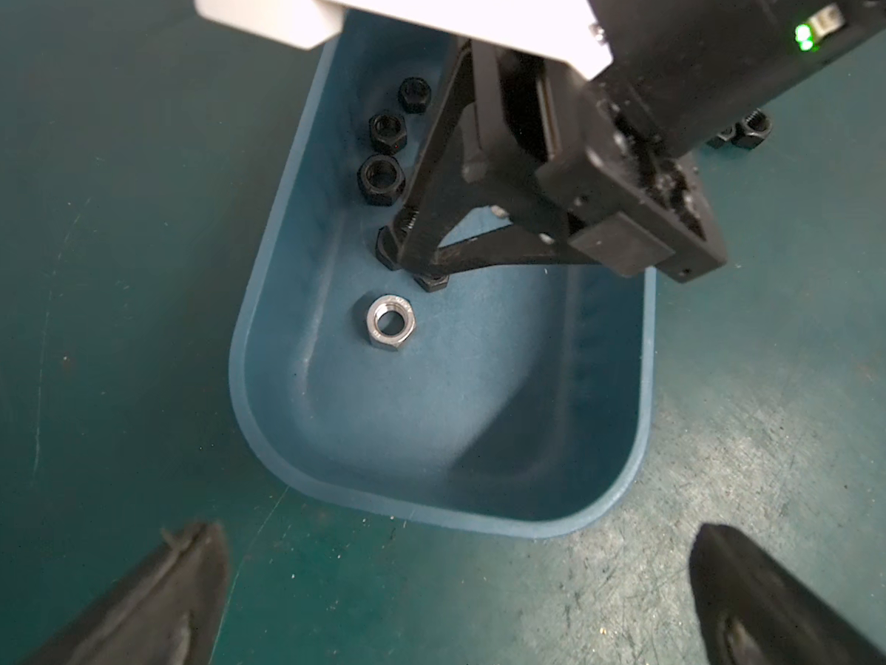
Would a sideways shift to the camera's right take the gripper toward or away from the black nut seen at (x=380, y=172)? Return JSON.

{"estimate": "away from"}

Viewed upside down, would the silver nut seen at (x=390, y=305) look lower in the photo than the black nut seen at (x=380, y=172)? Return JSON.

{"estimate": "no"}

